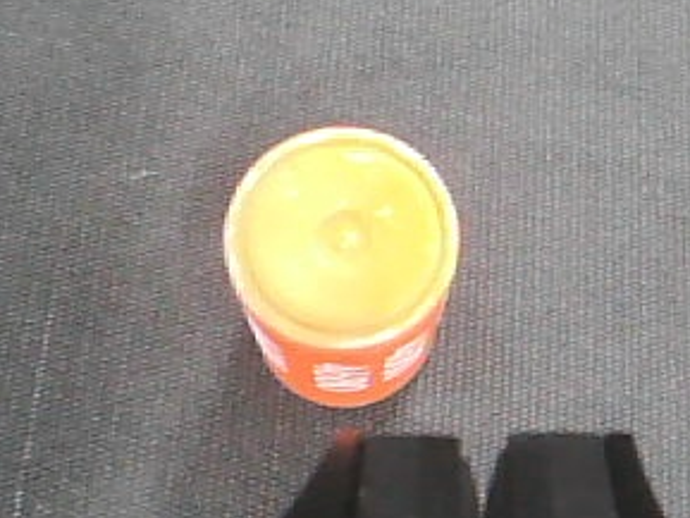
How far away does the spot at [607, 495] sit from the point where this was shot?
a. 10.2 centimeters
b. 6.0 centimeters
a
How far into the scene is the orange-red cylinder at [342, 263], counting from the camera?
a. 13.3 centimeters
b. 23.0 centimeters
b
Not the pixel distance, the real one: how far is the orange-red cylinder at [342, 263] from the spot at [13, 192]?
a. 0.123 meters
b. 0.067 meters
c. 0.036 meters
a
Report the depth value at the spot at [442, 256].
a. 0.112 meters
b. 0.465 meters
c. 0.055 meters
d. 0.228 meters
d
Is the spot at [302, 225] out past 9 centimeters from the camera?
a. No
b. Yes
b
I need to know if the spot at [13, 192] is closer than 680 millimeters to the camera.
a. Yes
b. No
a
